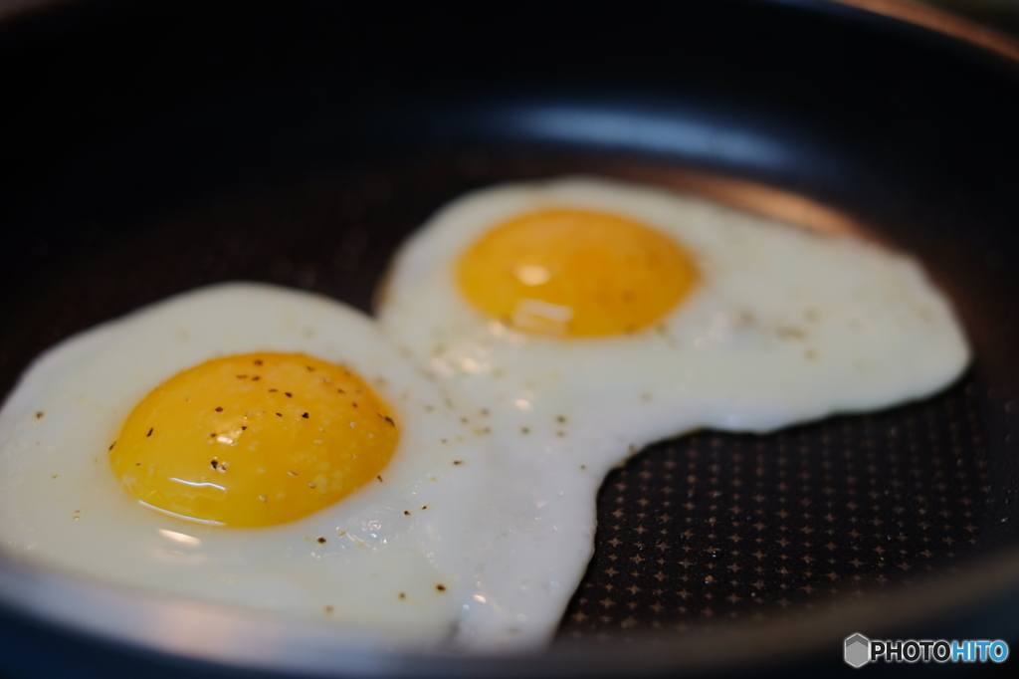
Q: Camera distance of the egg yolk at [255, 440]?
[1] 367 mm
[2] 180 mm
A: [2]
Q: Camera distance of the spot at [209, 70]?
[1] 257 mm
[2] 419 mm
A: [1]
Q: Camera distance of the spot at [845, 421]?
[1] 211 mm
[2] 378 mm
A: [1]
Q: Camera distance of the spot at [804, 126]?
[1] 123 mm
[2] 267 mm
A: [2]
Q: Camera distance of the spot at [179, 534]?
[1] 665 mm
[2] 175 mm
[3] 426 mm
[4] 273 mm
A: [2]
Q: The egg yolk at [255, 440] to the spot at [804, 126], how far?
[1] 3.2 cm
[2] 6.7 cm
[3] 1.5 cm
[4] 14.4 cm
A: [4]
